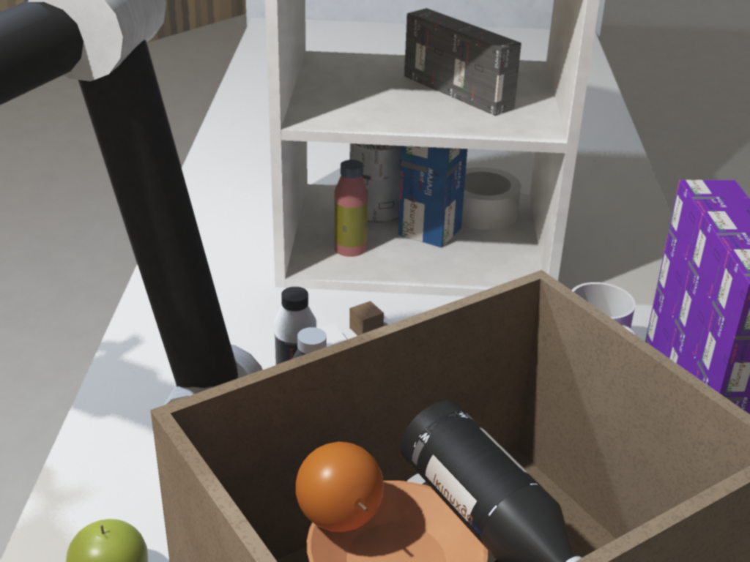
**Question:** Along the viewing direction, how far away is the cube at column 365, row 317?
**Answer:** 1.22m.

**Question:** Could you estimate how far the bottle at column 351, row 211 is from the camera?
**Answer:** 1.33m.

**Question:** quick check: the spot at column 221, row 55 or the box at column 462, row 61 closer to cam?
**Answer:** The box at column 462, row 61.

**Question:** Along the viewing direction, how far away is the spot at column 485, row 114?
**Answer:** 1.26m.

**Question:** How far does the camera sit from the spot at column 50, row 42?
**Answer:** 0.74m.

